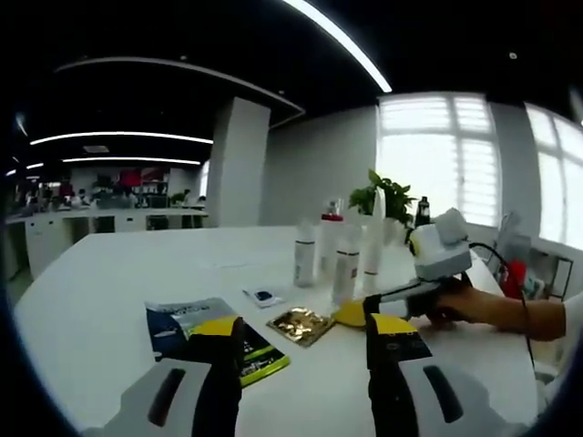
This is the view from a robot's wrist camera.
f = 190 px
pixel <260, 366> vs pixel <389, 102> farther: pixel <389, 102>
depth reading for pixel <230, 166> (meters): 2.47
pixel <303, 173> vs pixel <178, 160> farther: pixel <178, 160>
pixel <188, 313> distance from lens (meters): 0.20
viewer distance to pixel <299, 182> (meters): 3.21
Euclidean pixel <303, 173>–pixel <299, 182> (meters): 0.18
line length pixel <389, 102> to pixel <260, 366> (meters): 2.97
